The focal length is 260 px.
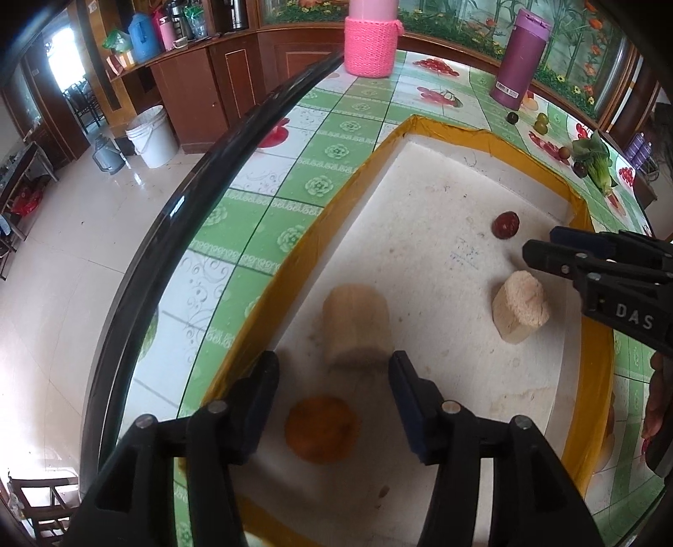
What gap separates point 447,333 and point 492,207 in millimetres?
122

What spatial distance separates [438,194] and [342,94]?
0.194 m

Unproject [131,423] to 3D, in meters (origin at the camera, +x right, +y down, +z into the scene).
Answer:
(-0.126, 0.083, 0.108)

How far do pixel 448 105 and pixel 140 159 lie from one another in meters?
2.107

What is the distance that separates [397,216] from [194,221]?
0.144 metres

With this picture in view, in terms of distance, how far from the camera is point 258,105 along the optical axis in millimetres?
239

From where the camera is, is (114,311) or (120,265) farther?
(120,265)

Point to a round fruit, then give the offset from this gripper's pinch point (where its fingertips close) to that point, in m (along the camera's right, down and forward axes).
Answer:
(322, 428), offset (-0.004, 0.020, -0.039)

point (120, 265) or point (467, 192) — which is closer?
point (467, 192)

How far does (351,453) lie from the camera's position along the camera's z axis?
0.109m

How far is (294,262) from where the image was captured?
0.113 m

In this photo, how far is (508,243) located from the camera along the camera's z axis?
0.163 m

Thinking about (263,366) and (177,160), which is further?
(177,160)

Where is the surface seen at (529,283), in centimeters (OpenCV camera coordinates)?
(11.6, -0.4, 11.9)

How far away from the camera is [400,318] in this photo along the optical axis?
0.139 metres

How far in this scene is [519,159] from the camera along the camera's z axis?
0.158m

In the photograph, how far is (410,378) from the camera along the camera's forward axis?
0.301 feet

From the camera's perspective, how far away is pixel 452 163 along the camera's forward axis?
0.646ft
